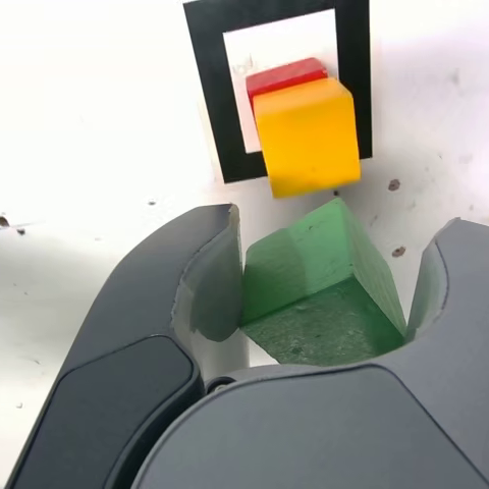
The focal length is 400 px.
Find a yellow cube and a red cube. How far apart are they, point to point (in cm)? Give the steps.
Yellow cube: at (307, 139), depth ≈ 16.6 cm
Red cube: at (282, 76), depth ≈ 20.2 cm
Gap across the image ≈ 4.2 cm
Depth gap = 20.2 − 16.6 = 3.6 cm
Total distance = √(gap across the image² + depth gap²) = √(4.2² + 3.6²) = 5.5 cm
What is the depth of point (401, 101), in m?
0.236
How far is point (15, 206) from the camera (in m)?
0.278
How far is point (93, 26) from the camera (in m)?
0.217
